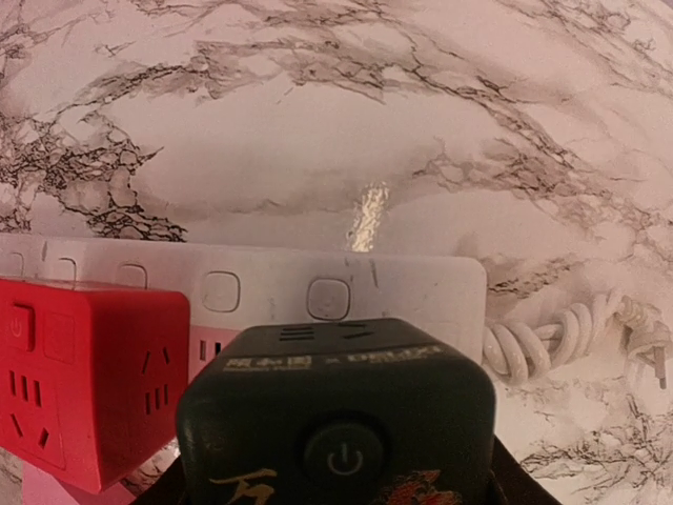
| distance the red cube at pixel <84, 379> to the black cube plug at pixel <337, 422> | 7 cm |
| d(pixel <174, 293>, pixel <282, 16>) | 17 cm |
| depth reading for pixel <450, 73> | 17 cm |
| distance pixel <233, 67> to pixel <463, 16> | 14 cm |
